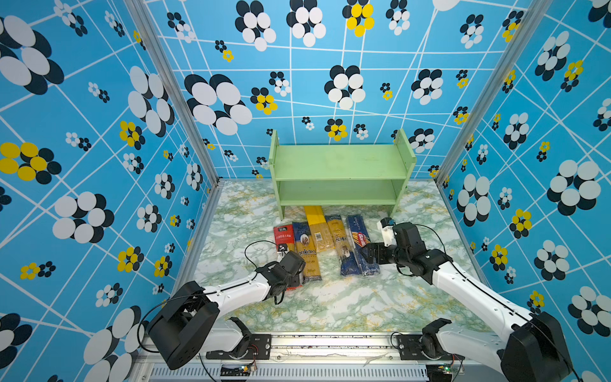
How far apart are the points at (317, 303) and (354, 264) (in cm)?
19.6
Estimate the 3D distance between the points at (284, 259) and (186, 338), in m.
0.326
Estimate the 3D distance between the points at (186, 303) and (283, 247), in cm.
36.8
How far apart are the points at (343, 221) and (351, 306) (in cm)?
36.2
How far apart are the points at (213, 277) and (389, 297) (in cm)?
66.7
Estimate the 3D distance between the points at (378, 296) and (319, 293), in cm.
21.5
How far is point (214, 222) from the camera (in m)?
1.067
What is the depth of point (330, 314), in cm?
82.0
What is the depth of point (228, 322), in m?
0.635
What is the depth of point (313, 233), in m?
0.986
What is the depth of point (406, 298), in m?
0.849
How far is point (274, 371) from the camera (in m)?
0.717
